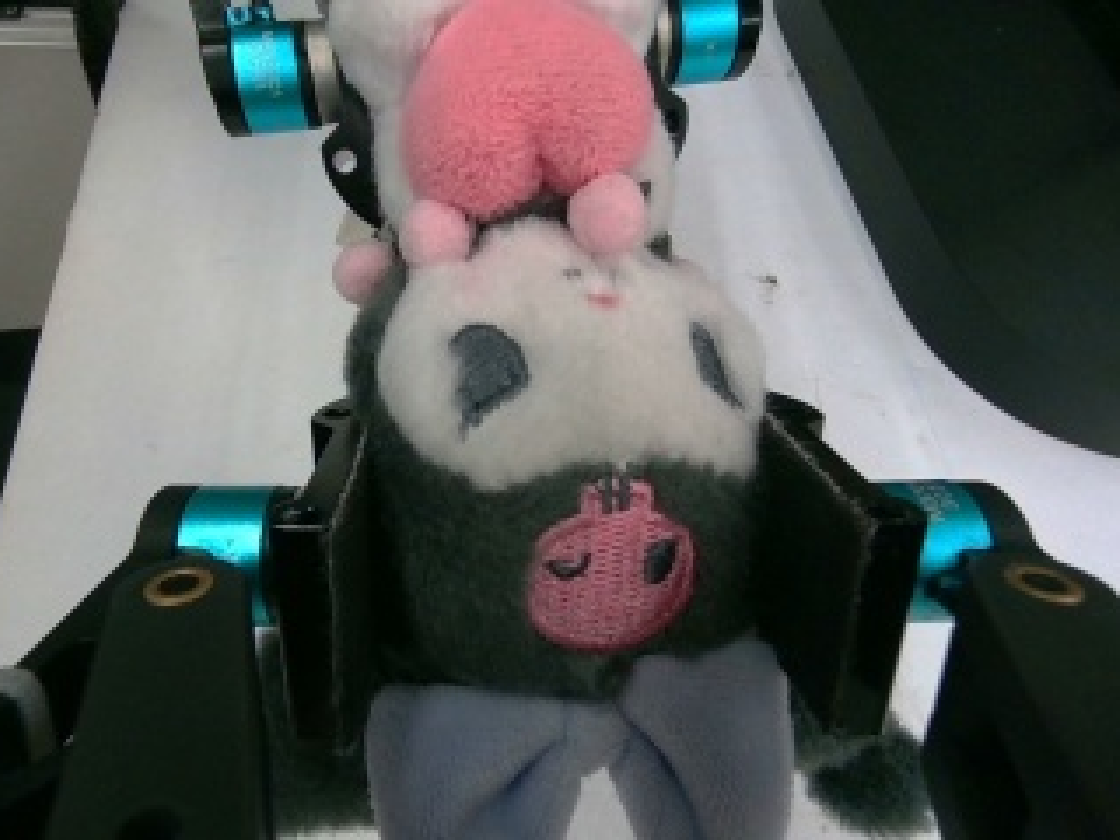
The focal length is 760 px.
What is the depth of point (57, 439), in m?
0.24
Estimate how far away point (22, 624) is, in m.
0.22
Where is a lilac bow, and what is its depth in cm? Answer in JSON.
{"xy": [614, 750], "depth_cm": 6.9}
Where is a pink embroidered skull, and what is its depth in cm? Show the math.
Location: (607, 582)
Opposite edges: (533, 565), (694, 565)
Apparent size = 694 - 533 = 161 px
Real size ≈ 1.5 cm
Depth = focal length * real size / apparent size = 760 * 1.5 / 161 = 7.1 cm
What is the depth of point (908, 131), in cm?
30.8
